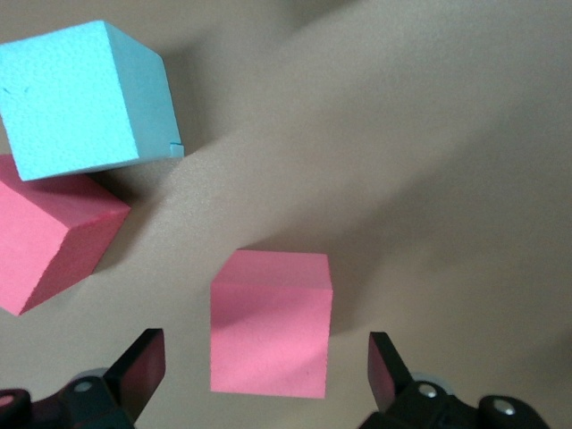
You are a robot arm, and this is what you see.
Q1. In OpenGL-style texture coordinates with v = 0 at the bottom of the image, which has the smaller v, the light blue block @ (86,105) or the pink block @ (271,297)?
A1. the pink block

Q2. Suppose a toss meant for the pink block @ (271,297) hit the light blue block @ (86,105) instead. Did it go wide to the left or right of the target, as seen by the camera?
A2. left

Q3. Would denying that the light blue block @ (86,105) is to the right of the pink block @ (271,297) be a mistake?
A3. no

